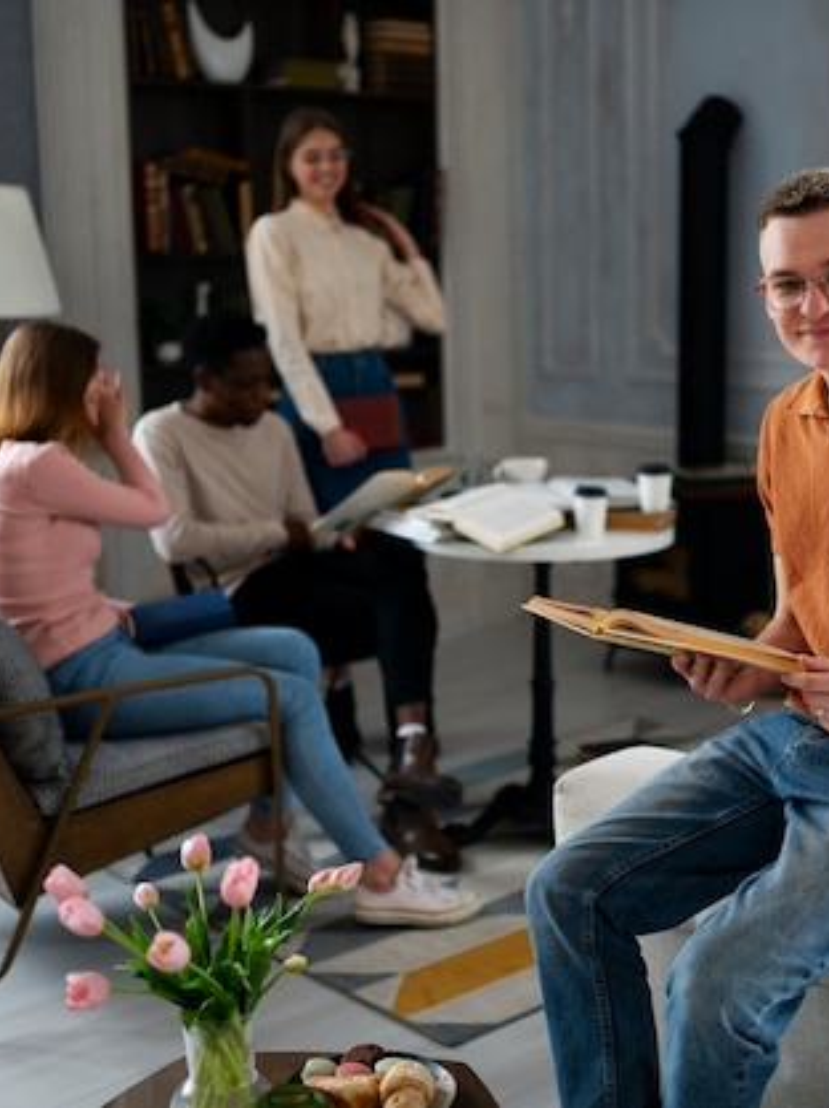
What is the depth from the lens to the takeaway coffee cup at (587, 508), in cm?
364.8
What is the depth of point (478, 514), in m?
3.635
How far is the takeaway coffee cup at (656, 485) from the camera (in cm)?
377.5
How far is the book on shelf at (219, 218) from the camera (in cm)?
509.4
